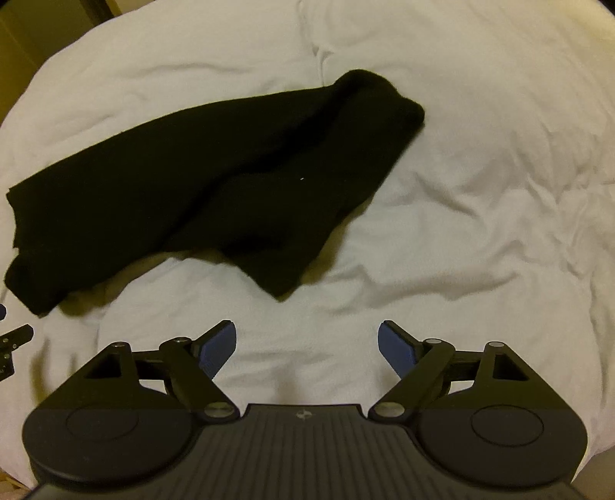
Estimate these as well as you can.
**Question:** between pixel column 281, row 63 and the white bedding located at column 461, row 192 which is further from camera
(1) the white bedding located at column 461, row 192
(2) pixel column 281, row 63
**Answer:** (2) pixel column 281, row 63

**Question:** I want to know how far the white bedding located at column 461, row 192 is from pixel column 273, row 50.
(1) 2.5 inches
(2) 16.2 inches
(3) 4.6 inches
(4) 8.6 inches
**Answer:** (2) 16.2 inches

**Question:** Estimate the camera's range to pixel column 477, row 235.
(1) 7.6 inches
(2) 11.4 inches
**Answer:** (2) 11.4 inches

